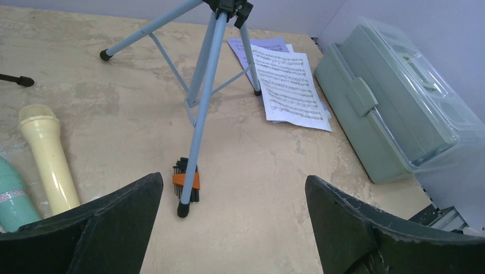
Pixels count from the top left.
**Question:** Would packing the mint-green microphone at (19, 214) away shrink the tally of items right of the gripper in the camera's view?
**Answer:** no

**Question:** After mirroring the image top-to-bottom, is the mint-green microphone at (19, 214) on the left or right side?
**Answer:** left

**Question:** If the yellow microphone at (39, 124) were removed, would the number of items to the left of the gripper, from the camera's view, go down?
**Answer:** yes

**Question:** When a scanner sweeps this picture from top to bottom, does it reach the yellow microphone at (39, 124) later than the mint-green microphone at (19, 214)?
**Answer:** no

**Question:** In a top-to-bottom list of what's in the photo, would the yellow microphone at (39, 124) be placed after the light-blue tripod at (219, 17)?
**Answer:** yes

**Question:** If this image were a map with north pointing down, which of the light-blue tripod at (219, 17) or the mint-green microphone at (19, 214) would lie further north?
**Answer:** the mint-green microphone

